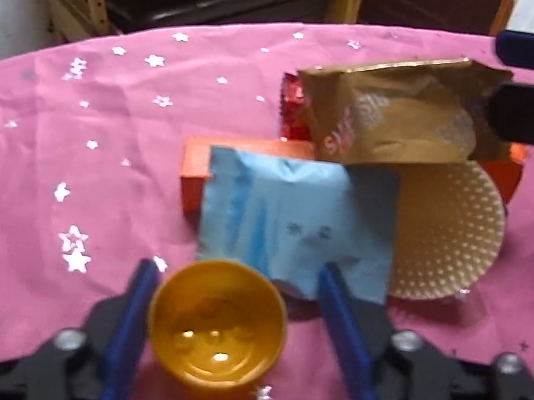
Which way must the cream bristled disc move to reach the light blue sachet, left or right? Left
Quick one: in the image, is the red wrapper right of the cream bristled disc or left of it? Left
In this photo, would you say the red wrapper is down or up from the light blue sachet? Up
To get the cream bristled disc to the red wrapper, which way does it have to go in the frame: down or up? Up
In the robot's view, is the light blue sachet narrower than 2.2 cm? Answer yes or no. No
